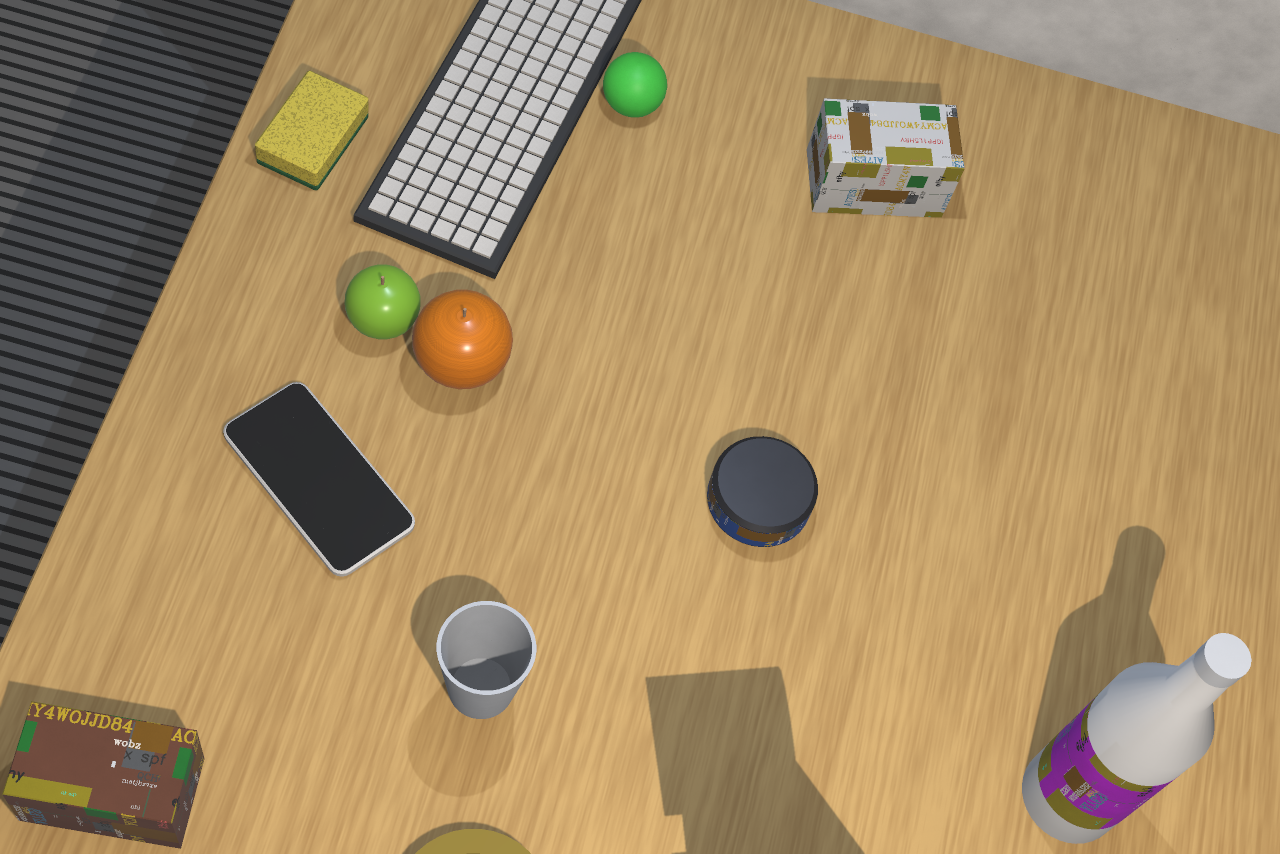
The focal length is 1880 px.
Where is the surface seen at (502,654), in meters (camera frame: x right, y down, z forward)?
(-0.103, 0.170, 1.401)

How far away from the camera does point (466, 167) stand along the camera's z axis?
1.606 meters

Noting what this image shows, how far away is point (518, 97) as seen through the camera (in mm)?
1643

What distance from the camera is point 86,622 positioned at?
4.577 feet

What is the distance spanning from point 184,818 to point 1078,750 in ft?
2.059

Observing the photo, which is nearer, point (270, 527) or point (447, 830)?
point (447, 830)

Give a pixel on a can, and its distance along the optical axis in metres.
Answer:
(762,491), 1.475 metres

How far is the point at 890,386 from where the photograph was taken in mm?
1574

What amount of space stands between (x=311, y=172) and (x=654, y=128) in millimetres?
308

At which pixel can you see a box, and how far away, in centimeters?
[884,158], 158.7 centimeters

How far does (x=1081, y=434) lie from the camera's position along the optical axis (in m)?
1.575

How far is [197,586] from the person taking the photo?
141.9 centimetres

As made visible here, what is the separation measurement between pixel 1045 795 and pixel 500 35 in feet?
2.641

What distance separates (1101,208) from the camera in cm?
168.7

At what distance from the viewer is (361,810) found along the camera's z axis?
4.448 ft

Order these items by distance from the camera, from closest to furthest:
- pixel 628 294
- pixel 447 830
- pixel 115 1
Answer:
pixel 447 830 → pixel 628 294 → pixel 115 1

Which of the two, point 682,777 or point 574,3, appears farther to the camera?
point 574,3

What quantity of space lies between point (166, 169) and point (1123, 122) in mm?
1240

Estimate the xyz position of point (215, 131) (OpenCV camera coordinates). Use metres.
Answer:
(-0.549, -0.382, 2.427)
